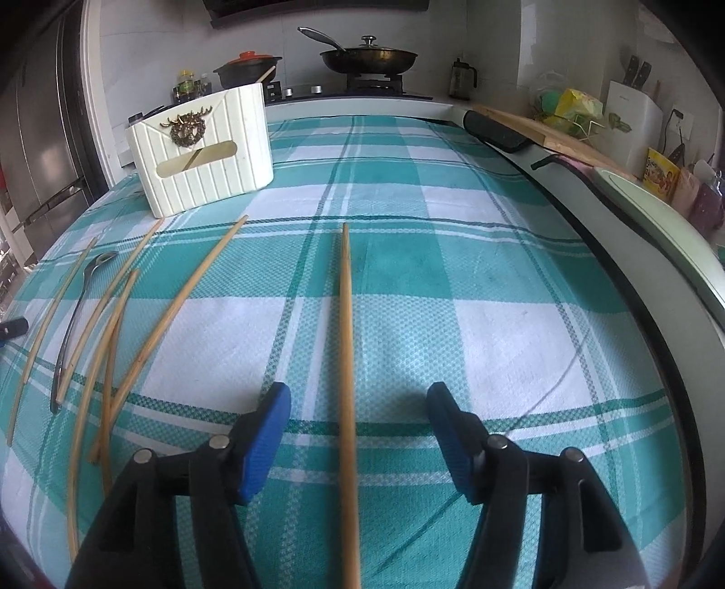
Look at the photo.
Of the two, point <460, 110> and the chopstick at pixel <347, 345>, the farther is point <460, 110>.
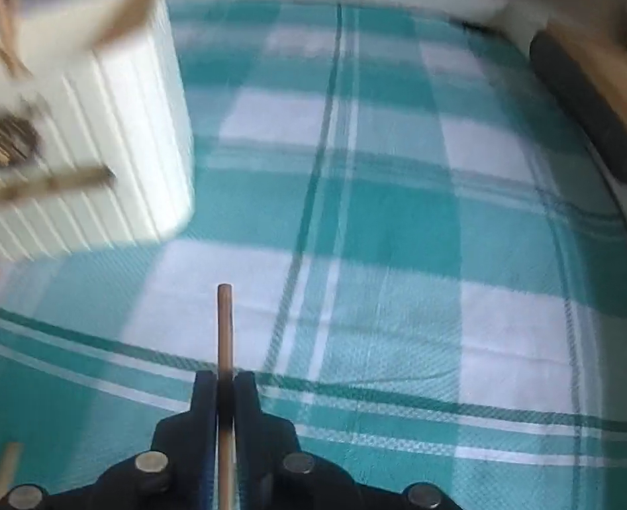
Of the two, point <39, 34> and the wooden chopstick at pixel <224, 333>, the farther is point <39, 34>.
